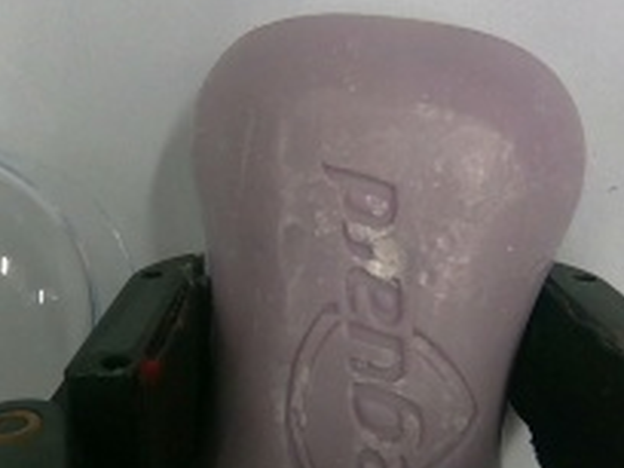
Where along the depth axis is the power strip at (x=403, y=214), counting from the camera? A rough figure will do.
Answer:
I'd need a view that shows the power strip, and this one doesn't.
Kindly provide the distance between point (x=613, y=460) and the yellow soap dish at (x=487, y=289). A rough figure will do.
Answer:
I can't answer that: there isn't a yellow soap dish in the photo.
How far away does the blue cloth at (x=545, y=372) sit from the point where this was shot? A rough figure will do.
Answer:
I can't see the blue cloth here.
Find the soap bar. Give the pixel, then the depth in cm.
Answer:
(x=386, y=365), 7 centimetres
